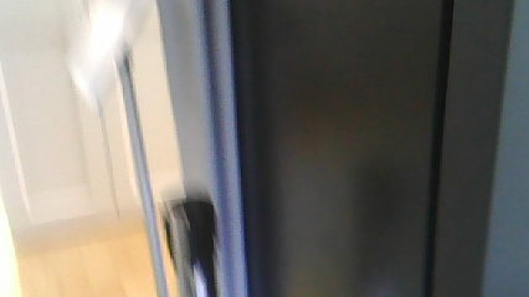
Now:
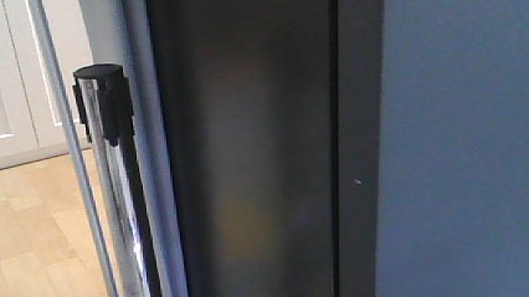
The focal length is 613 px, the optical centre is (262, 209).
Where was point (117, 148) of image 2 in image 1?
[200, 280]
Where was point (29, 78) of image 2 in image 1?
[115, 152]
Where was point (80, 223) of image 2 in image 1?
out of view
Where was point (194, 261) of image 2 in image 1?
out of view
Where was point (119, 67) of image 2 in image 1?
[209, 202]
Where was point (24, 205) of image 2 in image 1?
[98, 276]
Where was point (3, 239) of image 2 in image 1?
out of view
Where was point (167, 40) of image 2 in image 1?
[255, 164]
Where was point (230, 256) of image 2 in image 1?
out of view
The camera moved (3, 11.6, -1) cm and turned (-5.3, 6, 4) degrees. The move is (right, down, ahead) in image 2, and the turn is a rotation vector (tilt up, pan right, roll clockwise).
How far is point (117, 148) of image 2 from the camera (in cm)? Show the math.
In image 1: (200, 280)
Lens distortion: small
With the camera's turn undone = (200, 280) rotated by (5.3, -6, -4) degrees = (138, 230)
Parallax in y = 230 - 148 = 82 px
Pixels from centre = 230 - 209 = 21 px
Depth = (focal length · move down - pixels from centre · move ahead) / parallax = (613 · 11.6 - 21 · (-1)) / 82 = (7110.8 - (-21)) / 82 = 7131.8 / 82 = 87.0 cm
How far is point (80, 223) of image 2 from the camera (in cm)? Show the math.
In image 1: out of view, so can't triangulate
Depth ≈ 233.8 cm
